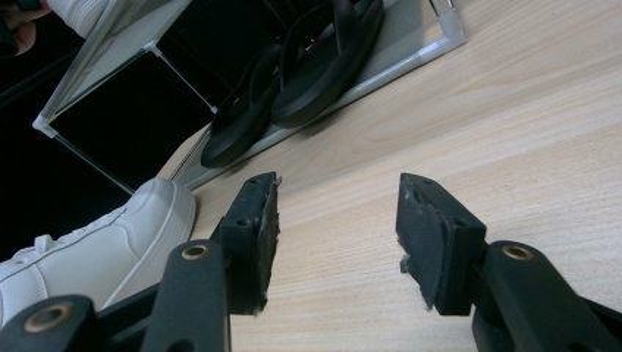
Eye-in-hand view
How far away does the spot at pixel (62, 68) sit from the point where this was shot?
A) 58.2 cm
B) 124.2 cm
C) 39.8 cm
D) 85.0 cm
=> B
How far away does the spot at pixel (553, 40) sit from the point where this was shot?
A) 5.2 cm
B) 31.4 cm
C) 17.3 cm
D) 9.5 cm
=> C
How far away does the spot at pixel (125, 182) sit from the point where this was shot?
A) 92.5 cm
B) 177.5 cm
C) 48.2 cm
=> C
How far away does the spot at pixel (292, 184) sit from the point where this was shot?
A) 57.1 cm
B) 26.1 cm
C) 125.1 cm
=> B
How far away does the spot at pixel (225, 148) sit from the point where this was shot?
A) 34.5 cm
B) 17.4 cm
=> A
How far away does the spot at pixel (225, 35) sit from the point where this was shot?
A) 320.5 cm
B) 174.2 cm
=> B
